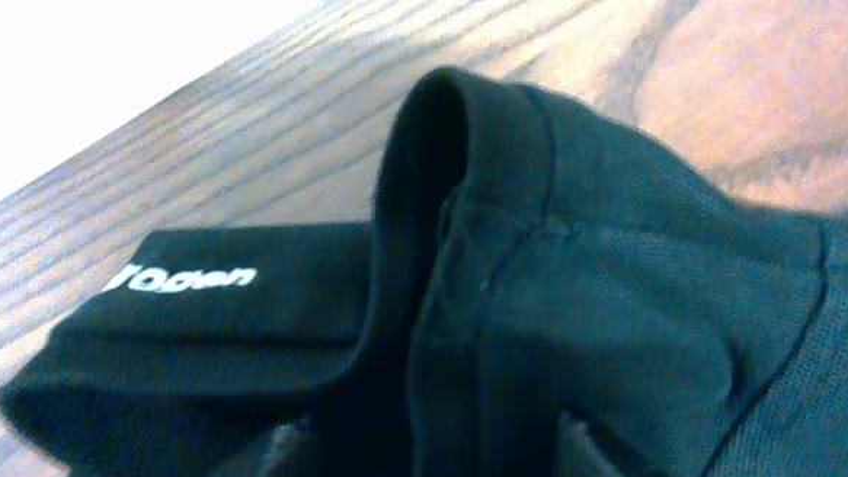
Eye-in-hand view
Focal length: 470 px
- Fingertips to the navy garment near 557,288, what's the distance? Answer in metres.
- 0.038 metres.
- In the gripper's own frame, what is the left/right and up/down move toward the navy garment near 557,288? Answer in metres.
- Right: 0.023 metres; up: 0.029 metres.
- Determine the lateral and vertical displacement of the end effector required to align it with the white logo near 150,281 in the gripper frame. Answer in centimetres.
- Left: 6.1 centimetres; up: 2.4 centimetres.
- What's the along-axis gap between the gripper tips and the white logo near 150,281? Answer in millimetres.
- 18 millimetres.
